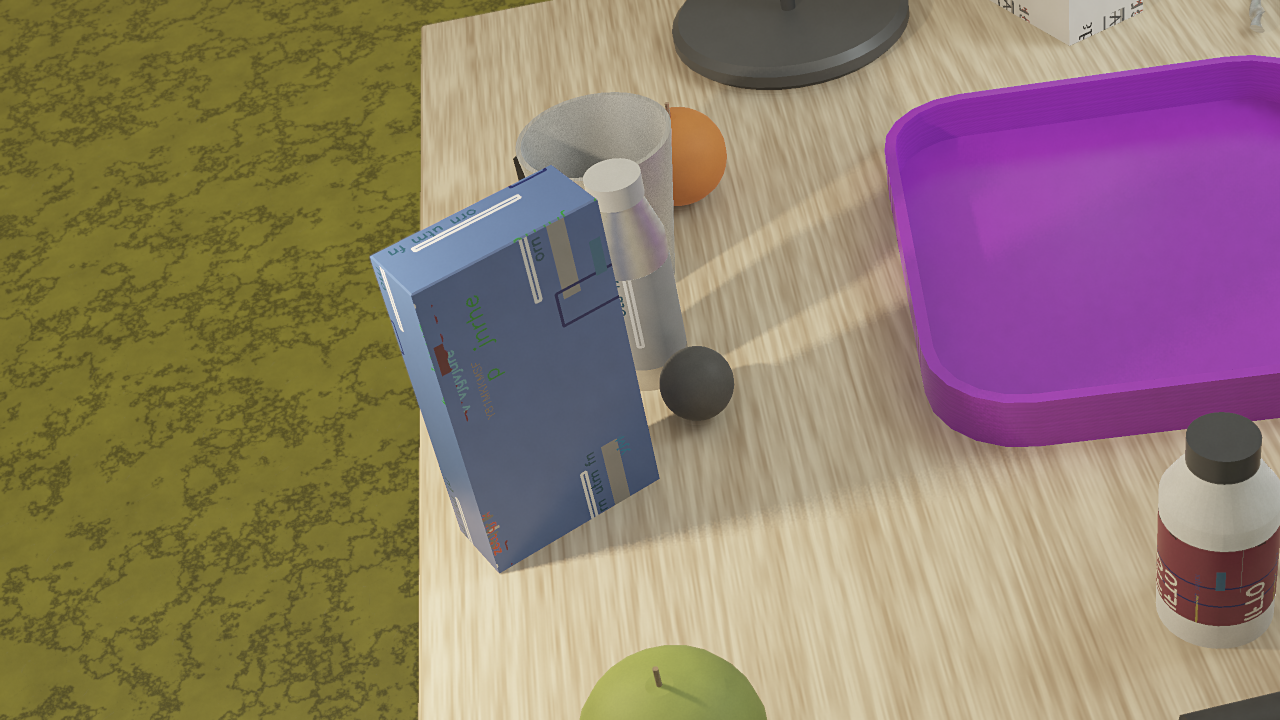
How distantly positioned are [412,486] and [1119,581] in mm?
1314

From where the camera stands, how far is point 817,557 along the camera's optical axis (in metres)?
0.860

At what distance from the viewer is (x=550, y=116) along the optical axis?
3.365 feet

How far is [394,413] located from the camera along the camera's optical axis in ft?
7.038

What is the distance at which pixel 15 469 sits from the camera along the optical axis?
2.185m

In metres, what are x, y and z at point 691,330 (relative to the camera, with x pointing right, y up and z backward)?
(0.029, 0.017, -1.010)

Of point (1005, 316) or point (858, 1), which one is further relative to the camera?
point (858, 1)

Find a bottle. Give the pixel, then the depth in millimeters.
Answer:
(639, 267), 923 millimeters

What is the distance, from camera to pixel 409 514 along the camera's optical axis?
78.90 inches

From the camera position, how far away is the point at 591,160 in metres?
1.049

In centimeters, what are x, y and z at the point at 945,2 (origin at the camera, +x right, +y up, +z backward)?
(21.3, 25.0, -124.0)

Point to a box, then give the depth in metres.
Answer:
(521,363), 0.829 metres

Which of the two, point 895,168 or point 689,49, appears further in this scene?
point 689,49

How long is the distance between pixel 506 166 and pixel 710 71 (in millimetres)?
154

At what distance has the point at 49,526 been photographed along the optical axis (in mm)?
2093

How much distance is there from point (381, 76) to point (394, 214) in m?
0.394

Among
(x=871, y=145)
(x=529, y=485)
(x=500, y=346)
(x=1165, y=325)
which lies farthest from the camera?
(x=871, y=145)

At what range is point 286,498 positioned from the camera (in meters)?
2.060

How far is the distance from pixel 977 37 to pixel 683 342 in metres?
0.369
